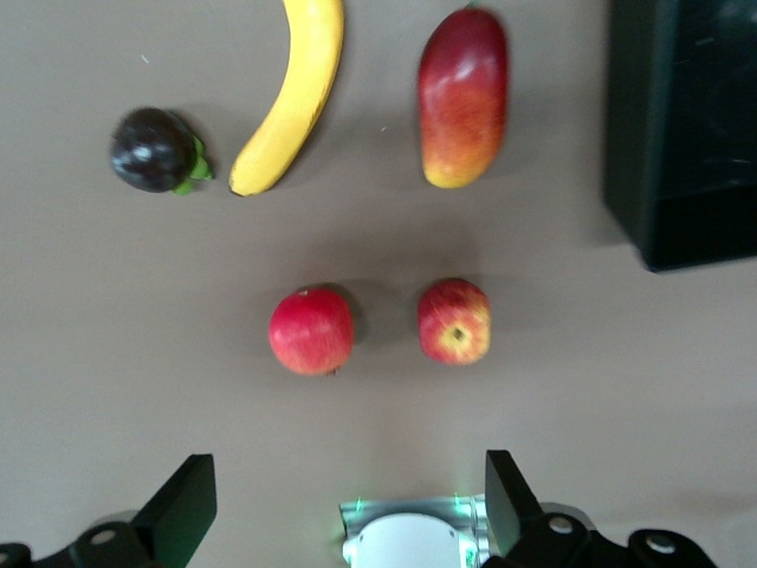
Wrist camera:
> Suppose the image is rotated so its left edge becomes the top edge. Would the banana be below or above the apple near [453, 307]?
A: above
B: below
A
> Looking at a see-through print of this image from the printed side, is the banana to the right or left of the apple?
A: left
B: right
A
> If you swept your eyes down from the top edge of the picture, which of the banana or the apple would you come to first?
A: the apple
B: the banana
B
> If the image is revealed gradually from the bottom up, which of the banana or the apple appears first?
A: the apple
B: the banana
A
